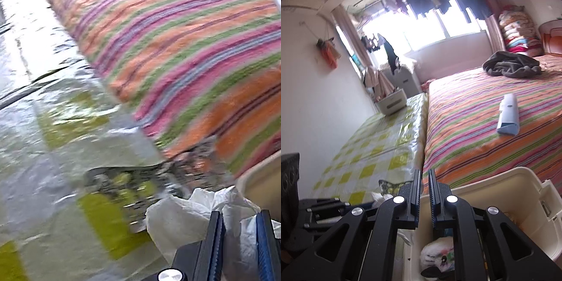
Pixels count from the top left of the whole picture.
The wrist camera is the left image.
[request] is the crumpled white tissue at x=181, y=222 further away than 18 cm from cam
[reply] No
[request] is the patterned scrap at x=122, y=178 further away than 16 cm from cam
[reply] Yes
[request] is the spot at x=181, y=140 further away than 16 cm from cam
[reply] Yes
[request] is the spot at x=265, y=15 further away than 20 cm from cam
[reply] Yes
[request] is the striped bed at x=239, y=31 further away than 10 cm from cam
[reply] Yes
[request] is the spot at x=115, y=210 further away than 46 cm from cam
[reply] No
